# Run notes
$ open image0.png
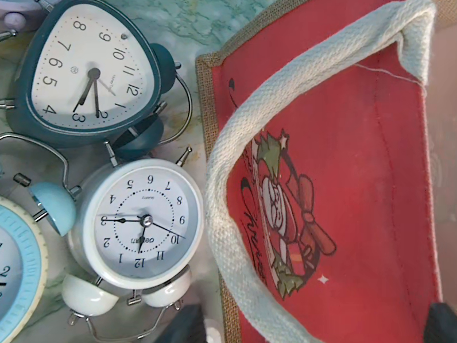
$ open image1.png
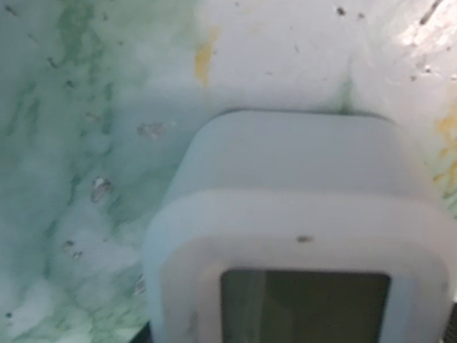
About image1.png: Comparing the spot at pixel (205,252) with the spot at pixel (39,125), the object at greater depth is the spot at pixel (39,125).
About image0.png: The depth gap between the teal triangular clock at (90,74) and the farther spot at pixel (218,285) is 8 cm.
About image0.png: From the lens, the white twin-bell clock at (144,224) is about 27 cm away.
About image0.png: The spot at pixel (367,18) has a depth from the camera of 14 cm.
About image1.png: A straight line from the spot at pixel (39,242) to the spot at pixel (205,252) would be 6 cm long.
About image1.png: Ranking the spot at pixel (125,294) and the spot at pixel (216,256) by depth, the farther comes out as the spot at pixel (125,294).
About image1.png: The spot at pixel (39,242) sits 11 cm from the camera.
